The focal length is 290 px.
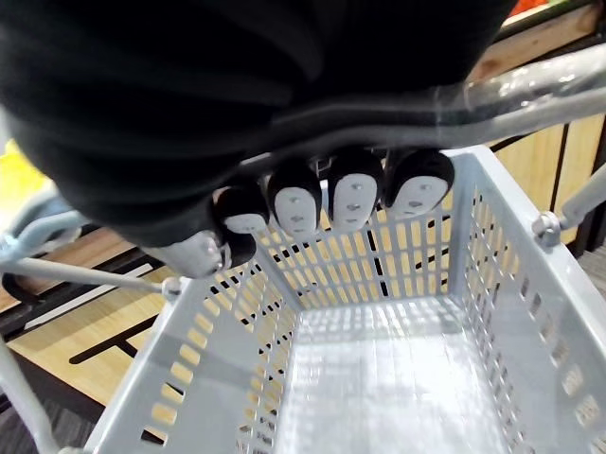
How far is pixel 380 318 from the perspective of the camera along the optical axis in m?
0.368

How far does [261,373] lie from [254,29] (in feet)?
1.061

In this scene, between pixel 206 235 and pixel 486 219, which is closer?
pixel 206 235

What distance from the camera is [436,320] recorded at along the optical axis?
0.338 metres

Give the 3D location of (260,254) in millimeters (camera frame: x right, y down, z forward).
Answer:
(-41, 20, 337)

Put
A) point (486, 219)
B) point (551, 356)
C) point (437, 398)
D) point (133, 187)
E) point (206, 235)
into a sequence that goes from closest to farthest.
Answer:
point (133, 187)
point (206, 235)
point (551, 356)
point (486, 219)
point (437, 398)

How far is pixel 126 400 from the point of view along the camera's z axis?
6.40 inches

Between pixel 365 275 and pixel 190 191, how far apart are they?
33.0 centimetres

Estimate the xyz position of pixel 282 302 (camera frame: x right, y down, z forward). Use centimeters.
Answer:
(-1.7, 8.5, 38.0)

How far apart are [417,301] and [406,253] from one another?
65 mm

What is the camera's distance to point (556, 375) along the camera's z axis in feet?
0.441

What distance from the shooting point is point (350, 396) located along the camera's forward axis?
319mm

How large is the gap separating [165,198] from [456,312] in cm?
35.9

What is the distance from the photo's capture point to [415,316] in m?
0.351

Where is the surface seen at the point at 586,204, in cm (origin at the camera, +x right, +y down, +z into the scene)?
(13.2, -1.5, 12.8)

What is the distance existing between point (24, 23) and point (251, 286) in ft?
0.962

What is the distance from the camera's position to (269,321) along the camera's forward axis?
1.133 ft

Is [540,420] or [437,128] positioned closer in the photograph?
[437,128]

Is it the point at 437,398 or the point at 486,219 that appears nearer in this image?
the point at 486,219

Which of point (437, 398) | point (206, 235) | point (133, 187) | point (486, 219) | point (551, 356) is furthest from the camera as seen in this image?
point (437, 398)

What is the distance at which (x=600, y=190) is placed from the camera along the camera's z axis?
121mm

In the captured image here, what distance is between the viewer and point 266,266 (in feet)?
1.135

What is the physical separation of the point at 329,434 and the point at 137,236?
31.8cm
